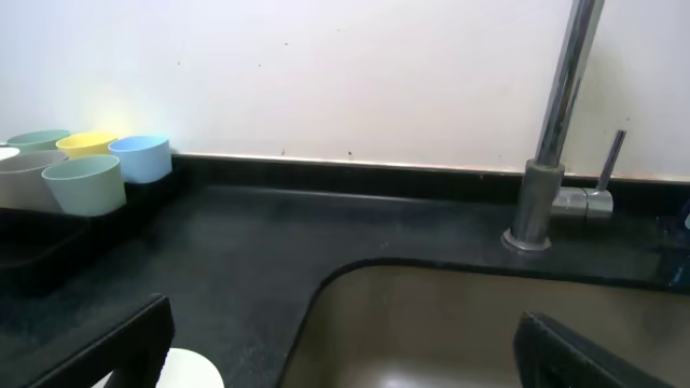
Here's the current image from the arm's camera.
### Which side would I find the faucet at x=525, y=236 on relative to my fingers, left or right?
To line up with the faucet at x=525, y=236, the gripper must shift right.

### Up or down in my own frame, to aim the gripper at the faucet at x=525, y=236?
To aim directly at the faucet at x=525, y=236, the end effector must shift, in its own frame, down.

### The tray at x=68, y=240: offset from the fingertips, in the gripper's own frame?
The fingertips will meet the tray at x=68, y=240 after a gripper-frame move of 278mm to the left, 130mm down and 209mm forward.

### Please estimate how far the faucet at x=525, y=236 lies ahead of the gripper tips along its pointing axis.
The axial distance from the jaws to the faucet at x=525, y=236 is 239mm.

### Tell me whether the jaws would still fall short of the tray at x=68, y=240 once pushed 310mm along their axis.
no

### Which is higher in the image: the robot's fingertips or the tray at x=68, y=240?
The tray at x=68, y=240 is higher in the image.

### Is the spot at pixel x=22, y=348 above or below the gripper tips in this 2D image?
The spot at pixel x=22, y=348 appears below the gripper tips in the 2D image.

